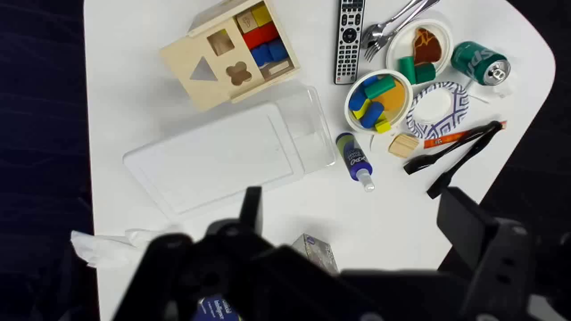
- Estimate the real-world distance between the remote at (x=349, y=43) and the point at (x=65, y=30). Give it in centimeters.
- 128.0 centimetres
